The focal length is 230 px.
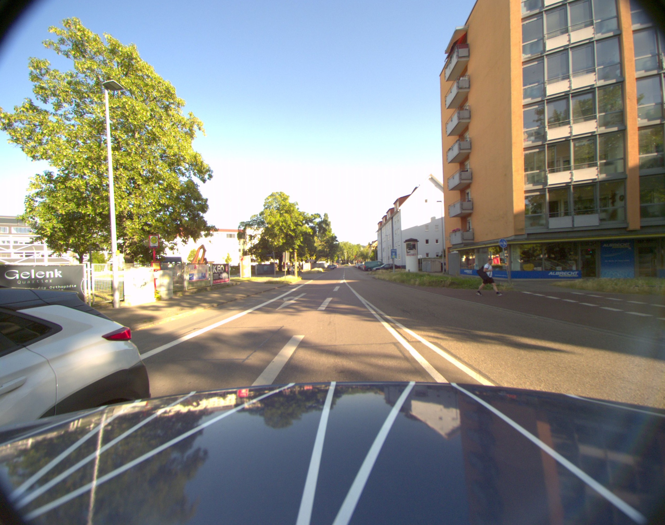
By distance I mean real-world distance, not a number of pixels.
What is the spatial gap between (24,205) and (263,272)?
2755cm

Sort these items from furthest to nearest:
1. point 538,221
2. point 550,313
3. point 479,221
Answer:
point 479,221
point 538,221
point 550,313

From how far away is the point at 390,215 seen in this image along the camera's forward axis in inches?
2366

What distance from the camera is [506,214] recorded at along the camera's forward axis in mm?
16797

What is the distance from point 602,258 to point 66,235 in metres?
30.8

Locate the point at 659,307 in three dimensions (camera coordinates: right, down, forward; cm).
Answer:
(1110, 143, 795)

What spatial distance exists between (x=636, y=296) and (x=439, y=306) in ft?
28.5

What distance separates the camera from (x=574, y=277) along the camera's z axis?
14.9 metres

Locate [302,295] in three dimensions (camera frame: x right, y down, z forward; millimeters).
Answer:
(-1808, 1749, 13519)

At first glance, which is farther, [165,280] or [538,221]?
[538,221]

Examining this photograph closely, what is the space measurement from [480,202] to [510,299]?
1296cm

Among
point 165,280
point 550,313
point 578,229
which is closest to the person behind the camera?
point 550,313

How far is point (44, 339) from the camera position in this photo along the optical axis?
1457 mm

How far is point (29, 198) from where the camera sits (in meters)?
11.3

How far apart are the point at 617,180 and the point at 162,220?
994 inches

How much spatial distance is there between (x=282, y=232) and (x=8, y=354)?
89.7 feet

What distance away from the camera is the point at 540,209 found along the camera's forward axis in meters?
16.2

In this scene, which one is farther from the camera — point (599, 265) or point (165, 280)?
point (599, 265)

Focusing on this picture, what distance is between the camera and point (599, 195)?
1474cm

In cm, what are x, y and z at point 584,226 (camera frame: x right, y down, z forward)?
(1496, -229, 1391)

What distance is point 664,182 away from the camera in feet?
41.7

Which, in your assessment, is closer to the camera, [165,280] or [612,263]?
[165,280]

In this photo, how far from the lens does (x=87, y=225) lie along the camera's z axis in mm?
12220
